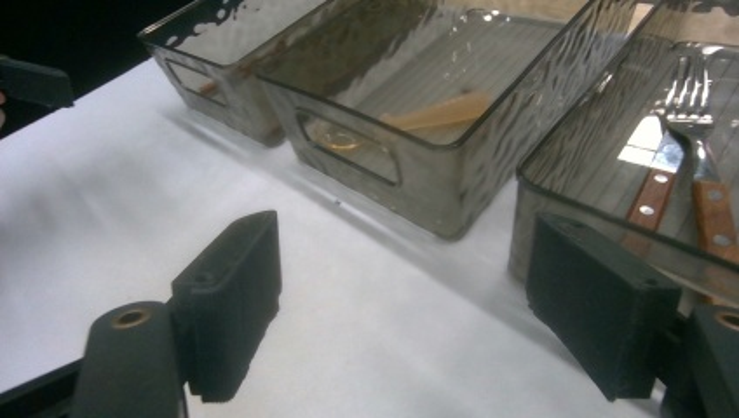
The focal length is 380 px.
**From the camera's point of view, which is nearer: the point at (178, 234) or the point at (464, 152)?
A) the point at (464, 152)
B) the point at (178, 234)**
A

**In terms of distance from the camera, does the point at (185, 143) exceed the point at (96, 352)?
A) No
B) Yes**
B

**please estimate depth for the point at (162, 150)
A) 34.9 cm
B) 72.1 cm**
A

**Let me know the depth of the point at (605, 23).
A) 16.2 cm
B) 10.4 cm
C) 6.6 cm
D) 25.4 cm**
D

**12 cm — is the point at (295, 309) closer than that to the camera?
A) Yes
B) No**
B

